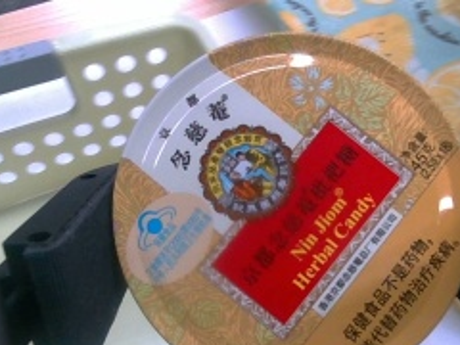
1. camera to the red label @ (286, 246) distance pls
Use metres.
0.069 m.
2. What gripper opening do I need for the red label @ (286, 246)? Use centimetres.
1.3 cm.
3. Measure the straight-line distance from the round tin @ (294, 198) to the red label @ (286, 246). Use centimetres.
0.8 cm.
